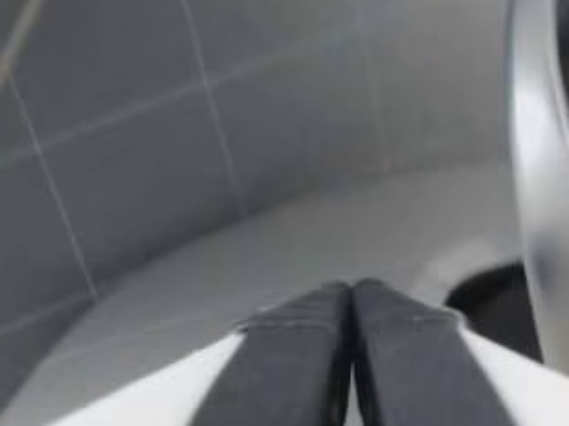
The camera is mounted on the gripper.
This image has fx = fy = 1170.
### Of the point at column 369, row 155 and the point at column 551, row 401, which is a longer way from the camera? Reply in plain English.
From the camera's viewpoint, the farther of the point at column 369, row 155 and the point at column 551, row 401 is the point at column 369, row 155.

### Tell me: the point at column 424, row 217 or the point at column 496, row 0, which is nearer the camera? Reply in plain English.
The point at column 424, row 217 and the point at column 496, row 0 differ in depth, and the closer of them is the point at column 424, row 217.

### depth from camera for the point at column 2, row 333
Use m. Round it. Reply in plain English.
The point at column 2, row 333 appears at a camera distance of 0.33 m.

